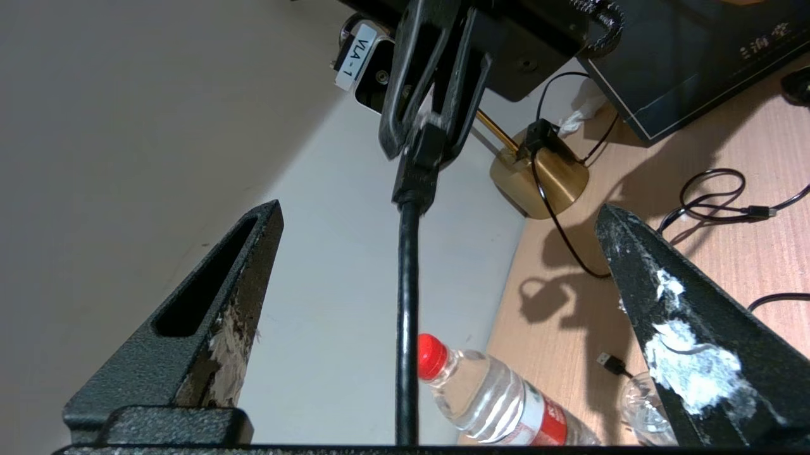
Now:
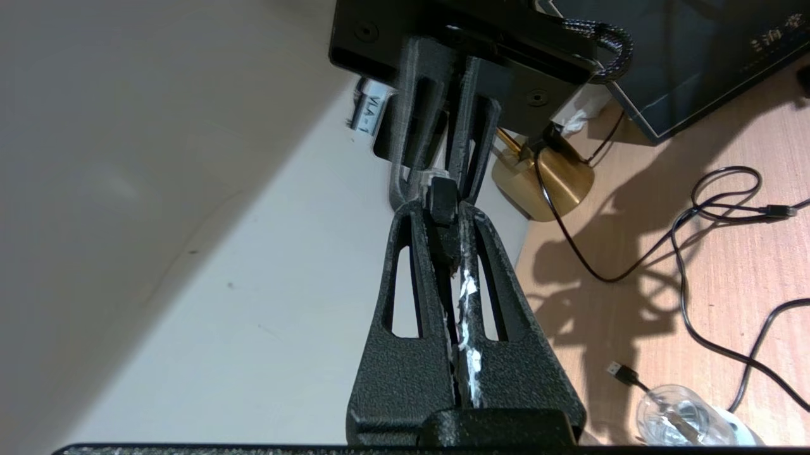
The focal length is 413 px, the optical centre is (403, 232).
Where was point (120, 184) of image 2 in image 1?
[136, 178]
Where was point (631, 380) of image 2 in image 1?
[619, 370]
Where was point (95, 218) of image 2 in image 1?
[113, 210]
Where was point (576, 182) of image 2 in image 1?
[571, 181]
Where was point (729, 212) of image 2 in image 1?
[714, 212]
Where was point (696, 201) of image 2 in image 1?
[684, 201]
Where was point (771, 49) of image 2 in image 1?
[758, 57]
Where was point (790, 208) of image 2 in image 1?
[770, 209]
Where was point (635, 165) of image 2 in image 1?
[628, 166]
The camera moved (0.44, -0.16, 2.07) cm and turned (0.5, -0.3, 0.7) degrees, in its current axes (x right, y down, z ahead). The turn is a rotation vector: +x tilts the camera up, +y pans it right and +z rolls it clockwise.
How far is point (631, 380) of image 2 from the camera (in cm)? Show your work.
In image 1: (619, 370)
Lens distortion: small
With the camera's turn undone = (619, 370) rotated by (-0.5, 0.3, -0.7) degrees = (624, 372)
Parallax in y = 372 − 380 = -8 px, too small to triangulate
Depth ≈ 39.2 cm
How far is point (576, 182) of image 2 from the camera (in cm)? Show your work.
In image 1: (571, 181)
Lens distortion: small
With the camera's turn undone = (571, 181) rotated by (-0.5, 0.3, -0.7) degrees = (573, 182)
Parallax in x = 573 − 576 = -3 px, too small to triangulate
Depth ≈ 62.6 cm
